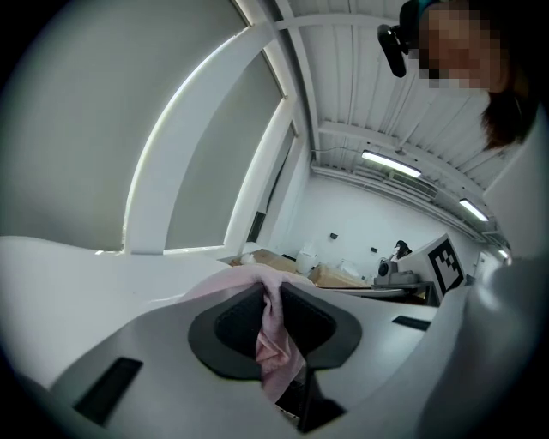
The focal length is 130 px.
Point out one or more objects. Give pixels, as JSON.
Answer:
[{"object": "cloth", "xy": [273, 339]}]

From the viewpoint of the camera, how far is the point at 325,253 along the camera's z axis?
120.58 inches

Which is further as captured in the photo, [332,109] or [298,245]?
[298,245]

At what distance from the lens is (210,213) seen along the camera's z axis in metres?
1.116

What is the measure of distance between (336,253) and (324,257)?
0.318m

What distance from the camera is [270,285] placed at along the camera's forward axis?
105mm

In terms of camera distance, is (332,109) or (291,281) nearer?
(291,281)

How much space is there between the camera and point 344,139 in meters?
2.082

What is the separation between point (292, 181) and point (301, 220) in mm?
1399

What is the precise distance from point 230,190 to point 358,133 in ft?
7.229

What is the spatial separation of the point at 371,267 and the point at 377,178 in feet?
6.872

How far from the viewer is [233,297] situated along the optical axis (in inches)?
3.09

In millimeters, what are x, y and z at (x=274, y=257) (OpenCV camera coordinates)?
(37, 418, 1416)

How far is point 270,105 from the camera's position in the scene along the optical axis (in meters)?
1.231

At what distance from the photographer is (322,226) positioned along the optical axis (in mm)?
3149

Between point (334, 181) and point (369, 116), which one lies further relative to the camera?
point (334, 181)

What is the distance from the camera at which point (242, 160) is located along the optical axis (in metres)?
1.241

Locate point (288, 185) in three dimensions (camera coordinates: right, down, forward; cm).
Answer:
(28.8, -59.1, 213.8)
